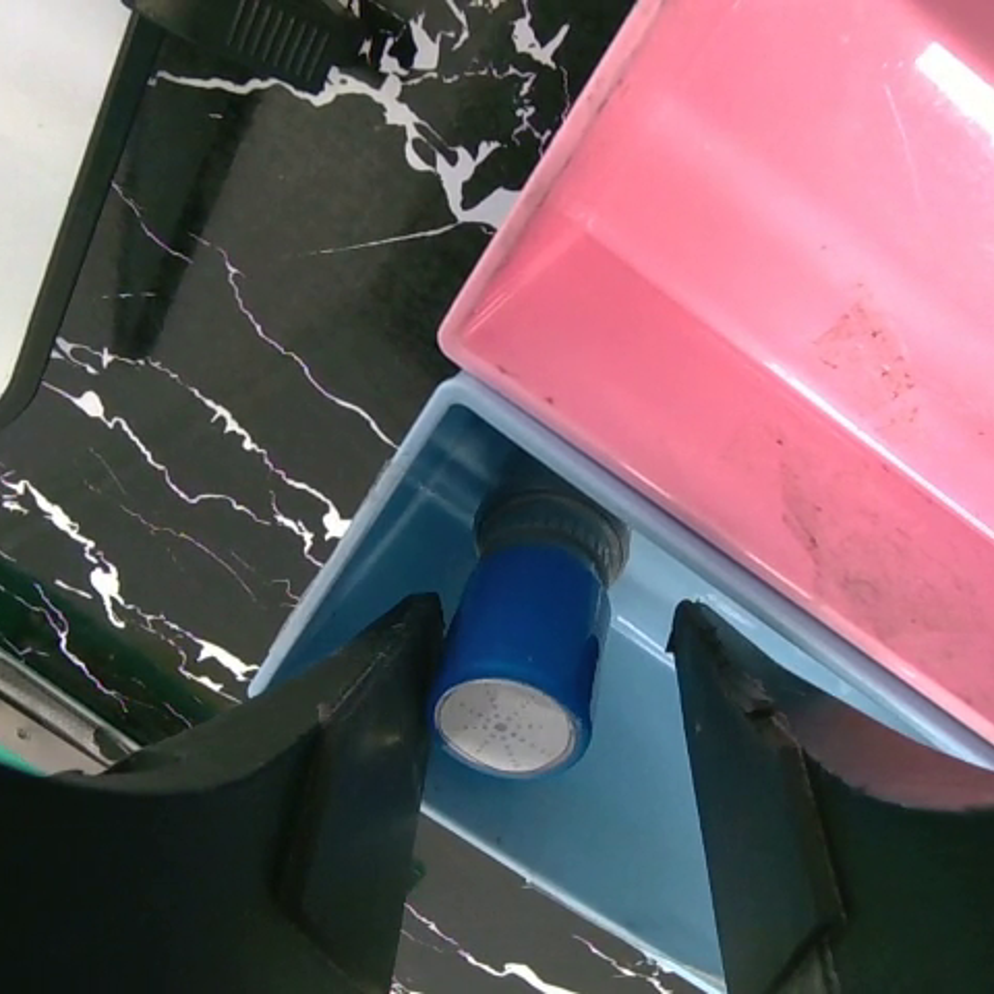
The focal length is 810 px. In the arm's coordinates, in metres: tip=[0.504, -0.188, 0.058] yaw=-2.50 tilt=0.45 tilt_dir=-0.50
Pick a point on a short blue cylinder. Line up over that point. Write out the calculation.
Short blue cylinder: at (520, 657)
Spot straight below the gripper: (560, 609)
Offset right in the picture: about 0.000 m
Offset up in the picture: about 0.012 m, after correcting for the viewing angle (in raw pixels, the point is below the landing spot)
Picture right, in the arm's axes = (cos(yaw), sin(yaw)) = (cos(-2.50), sin(-2.50)) = (-0.801, -0.598)
Picture up, in the arm's axes = (-sin(yaw), cos(yaw)) = (0.598, -0.801)
Move = offset right * picture right + offset up * picture up = 0.000 * (-0.801, -0.598) + 0.012 * (0.598, -0.801) = (0.007, -0.010) m
New position = tip + move = (0.504, -0.188) + (0.007, -0.010) = (0.511, -0.198) m
Distance to move = sqrt(0.007^2 + (-0.010)^2) = 0.012 m
Lined up before moving (within 0.02 m)? 0.012 < 0.02, so yes
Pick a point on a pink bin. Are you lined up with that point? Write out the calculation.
Pink bin: at (881, 353)
Spot straight below the gripper: (560, 609)
Offset right in the picture: about 0.054 m
Offset up in the picture: about 0.042 m
Picture right, in the arm's axes = (cos(yaw), sin(yaw)) = (cos(-2.50), sin(-2.50)) = (-0.801, -0.598)
Picture up, in the arm's axes = (-sin(yaw), cos(yaw)) = (0.598, -0.801)
Move = offset right * picture right + offset up * picture up = 0.054 * (-0.801, -0.598) + 0.042 * (0.598, -0.801) = (-0.018, -0.066) m
New position = tip + move = (0.504, -0.188) + (-0.018, -0.066) = (0.486, -0.254) m
Distance to move = sqrt((-0.018)^2 + (-0.066)^2) = 0.068 m
Lined up (within 0.02 m)? 0.068 >= 0.02, so no
